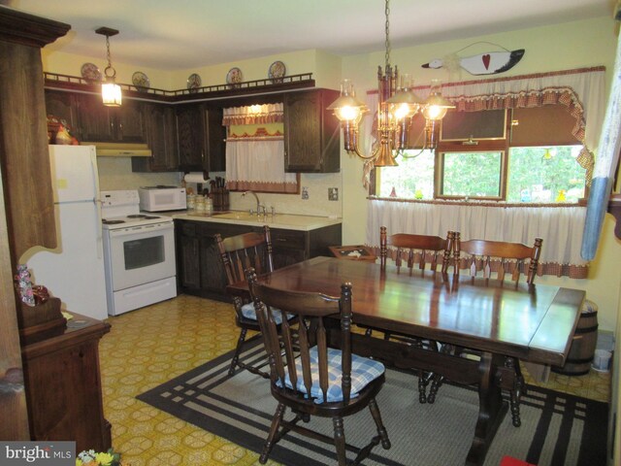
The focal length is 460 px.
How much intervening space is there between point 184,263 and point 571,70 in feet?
13.4

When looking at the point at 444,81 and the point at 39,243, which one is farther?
the point at 444,81

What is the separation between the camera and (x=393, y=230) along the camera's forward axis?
4383 mm

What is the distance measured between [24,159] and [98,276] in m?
2.94

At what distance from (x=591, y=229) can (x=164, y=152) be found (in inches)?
195

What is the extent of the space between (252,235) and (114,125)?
2433 millimetres

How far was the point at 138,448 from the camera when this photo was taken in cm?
241

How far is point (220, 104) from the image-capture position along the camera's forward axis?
16.5 feet

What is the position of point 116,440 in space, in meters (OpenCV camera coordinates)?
(-1.05, 1.13, 2.48)

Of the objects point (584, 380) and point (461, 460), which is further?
point (584, 380)

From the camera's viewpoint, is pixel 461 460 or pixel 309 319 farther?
pixel 309 319

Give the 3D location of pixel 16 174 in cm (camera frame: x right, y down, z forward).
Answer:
(-97, -19, 151)

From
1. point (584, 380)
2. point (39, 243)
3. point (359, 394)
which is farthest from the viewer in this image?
point (584, 380)

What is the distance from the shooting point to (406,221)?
14.1 ft

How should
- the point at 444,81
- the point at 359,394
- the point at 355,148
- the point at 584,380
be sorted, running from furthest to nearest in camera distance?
the point at 444,81 → the point at 584,380 → the point at 355,148 → the point at 359,394

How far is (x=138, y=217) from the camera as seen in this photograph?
4.83 metres

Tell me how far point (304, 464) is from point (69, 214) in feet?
9.61

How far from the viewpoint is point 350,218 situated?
15.4 ft

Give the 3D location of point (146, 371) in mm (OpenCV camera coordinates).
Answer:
(-1187, 998, 3299)

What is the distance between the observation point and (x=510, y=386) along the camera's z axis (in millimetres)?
2195

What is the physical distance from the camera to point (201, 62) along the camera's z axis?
490 centimetres

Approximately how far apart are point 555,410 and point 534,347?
134 centimetres

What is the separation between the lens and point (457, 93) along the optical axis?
3.86 metres
